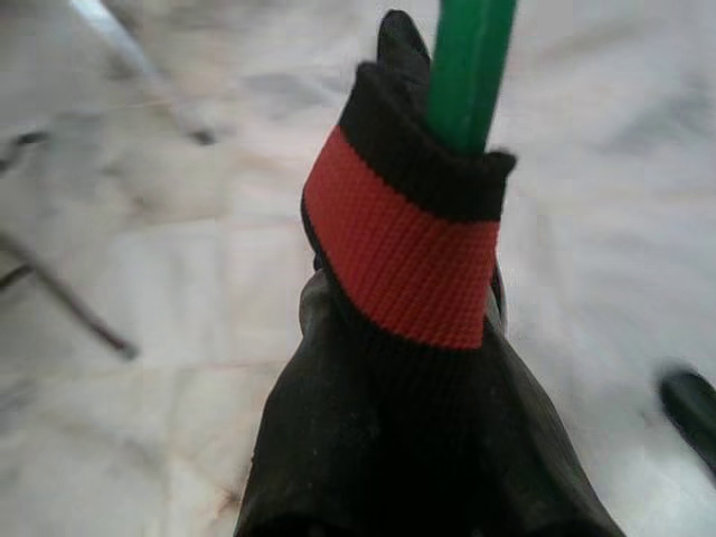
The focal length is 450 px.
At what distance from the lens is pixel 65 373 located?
2.742 feet

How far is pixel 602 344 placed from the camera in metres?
0.65

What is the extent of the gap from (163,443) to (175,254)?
33.7 cm

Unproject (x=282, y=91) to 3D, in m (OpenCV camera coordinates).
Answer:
(-0.150, -0.363, 0.894)

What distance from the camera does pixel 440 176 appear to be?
0.225 ft

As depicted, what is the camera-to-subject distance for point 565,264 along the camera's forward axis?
718 mm

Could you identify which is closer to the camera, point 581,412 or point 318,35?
point 581,412

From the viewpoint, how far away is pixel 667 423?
0.60 metres

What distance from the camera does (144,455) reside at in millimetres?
781

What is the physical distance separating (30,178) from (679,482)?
4.158ft

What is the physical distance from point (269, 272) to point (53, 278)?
43.8cm

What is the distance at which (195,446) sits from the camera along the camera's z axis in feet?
2.51

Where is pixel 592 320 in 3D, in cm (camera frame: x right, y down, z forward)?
(35.1, 7.1, 67.0)

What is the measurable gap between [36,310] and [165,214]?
0.32m

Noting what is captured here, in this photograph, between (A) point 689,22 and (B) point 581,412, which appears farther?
(A) point 689,22

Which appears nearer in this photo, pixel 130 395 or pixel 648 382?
pixel 648 382

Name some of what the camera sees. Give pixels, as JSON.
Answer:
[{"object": "green hanger", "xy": [468, 68]}]

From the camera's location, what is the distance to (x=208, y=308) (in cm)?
81.0
